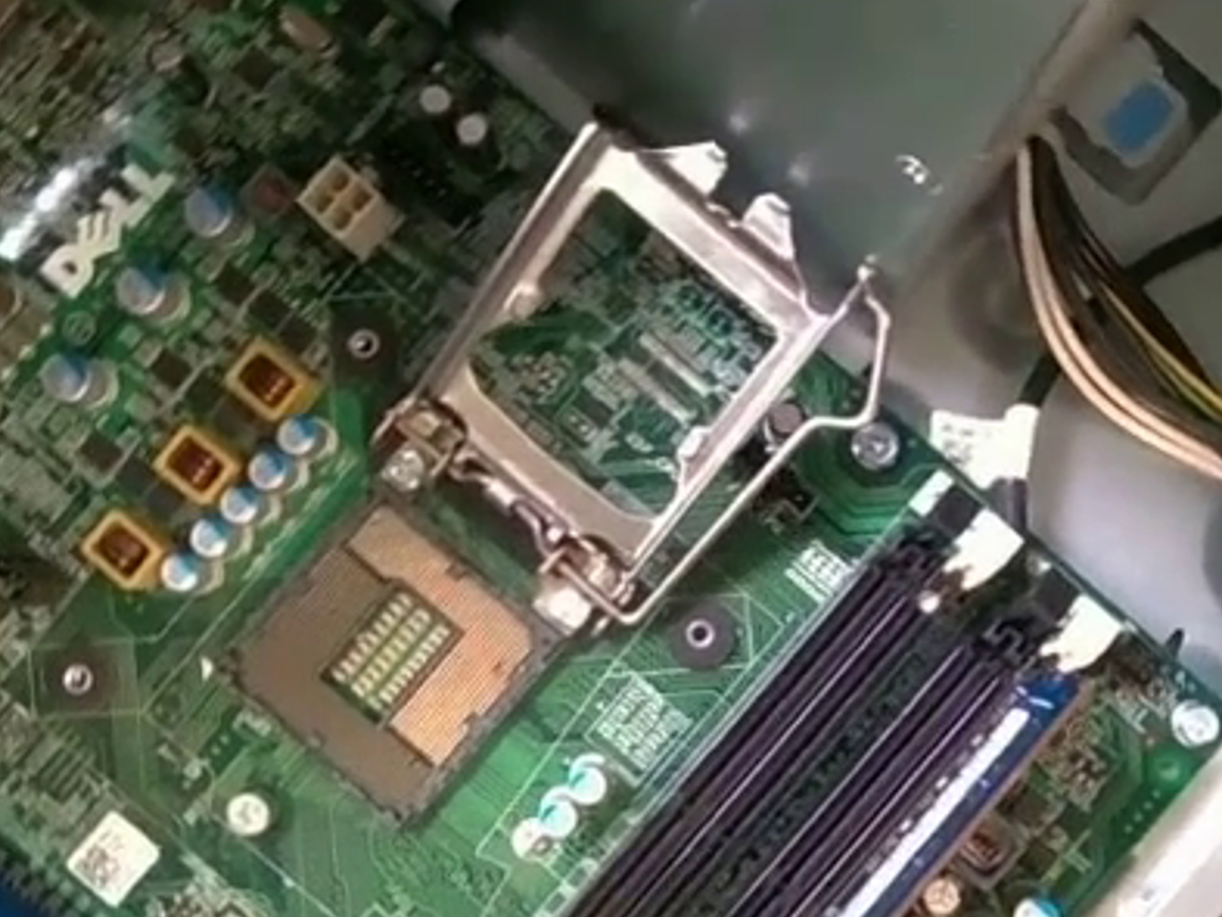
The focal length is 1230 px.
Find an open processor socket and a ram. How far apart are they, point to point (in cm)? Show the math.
Open processor socket: at (390, 635), depth ≈ 20.8 cm
Ram: at (965, 769), depth ≈ 19.2 cm
Difference in the image plane ≈ 9.6 cm
Depth difference = 20.8 − 19.2 = 1.6 cm
Total distance = √(difference in the image plane² + depth difference²) = √(9.6² + 1.6²) = 9.7 cm
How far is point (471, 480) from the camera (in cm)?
20.4
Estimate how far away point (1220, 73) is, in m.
0.217
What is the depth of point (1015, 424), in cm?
20.8
